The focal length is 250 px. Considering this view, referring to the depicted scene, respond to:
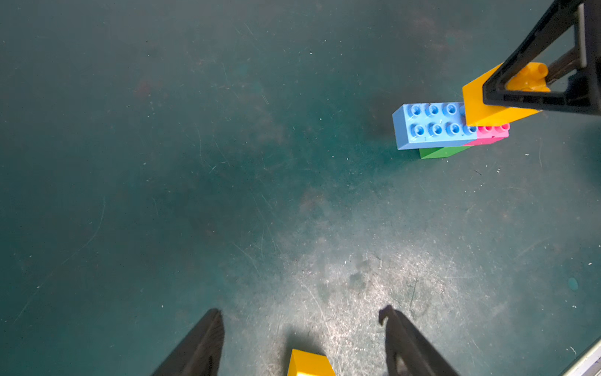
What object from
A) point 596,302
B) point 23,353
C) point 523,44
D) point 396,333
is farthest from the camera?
point 596,302

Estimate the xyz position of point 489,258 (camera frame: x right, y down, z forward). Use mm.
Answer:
(192, 66, 251)

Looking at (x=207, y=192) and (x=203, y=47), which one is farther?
(x=203, y=47)

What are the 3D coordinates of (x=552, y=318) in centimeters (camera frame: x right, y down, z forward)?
(25.5, 12.3, 24.9)

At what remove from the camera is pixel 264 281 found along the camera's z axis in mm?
220

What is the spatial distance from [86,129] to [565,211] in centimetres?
49.0

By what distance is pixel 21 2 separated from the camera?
23.6cm

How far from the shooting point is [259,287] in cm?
21.9

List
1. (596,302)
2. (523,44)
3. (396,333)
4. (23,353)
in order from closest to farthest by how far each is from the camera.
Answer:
(396,333) < (523,44) < (23,353) < (596,302)

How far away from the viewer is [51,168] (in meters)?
0.21

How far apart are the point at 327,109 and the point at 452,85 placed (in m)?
0.15

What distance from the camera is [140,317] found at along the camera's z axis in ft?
0.67

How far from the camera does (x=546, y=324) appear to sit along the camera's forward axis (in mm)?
247

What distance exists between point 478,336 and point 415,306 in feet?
0.22

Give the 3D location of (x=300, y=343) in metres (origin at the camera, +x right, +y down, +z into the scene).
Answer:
(0.000, 0.125, 0.216)

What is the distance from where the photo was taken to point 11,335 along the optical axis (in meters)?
0.19

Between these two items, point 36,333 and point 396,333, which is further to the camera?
point 36,333

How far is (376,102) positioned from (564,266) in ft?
0.84

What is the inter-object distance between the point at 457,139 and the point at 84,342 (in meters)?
0.33

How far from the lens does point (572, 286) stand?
0.26m

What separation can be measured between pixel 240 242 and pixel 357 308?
0.394ft

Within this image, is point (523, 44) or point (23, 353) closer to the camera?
point (523, 44)

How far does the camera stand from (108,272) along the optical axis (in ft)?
0.68
